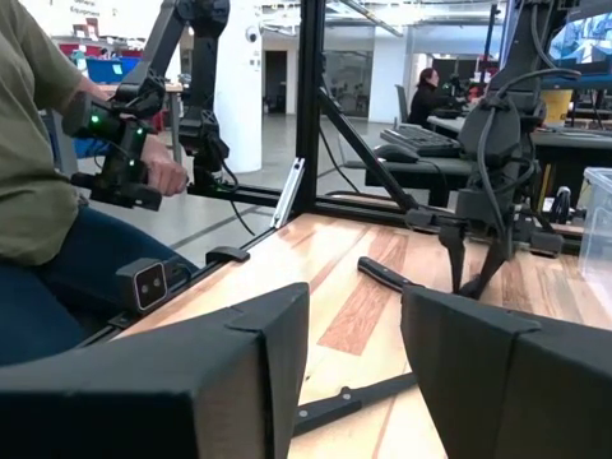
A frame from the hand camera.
<question>I want to know how far the spot at [566, 223] is from the camera.</question>
<answer>It's roughly 81.7 centimetres from the lens.</answer>
<question>Tell me the distance from the viewpoint to the spot at [279, 143].</question>
<answer>It's about 427.1 centimetres away.</answer>
<question>Give me the depth of the spot at [511, 327].</question>
<answer>That's 6.5 centimetres.</answer>
<question>Estimate how far from the lens the spot at [366, 370] is.</question>
<answer>Estimated at 38.0 centimetres.</answer>
<question>Compare the depth of the spot at [175, 379] and the spot at [284, 321]. Which is farther?</question>
<answer>It's the spot at [284, 321].</answer>
<question>Find the real distance, not the image one, between the spot at [279, 143] and the spot at [256, 323].</question>
<answer>Roughly 430.4 centimetres.</answer>
<question>What is the depth value of the spot at [256, 323]?</question>
<answer>That's 6.8 centimetres.</answer>
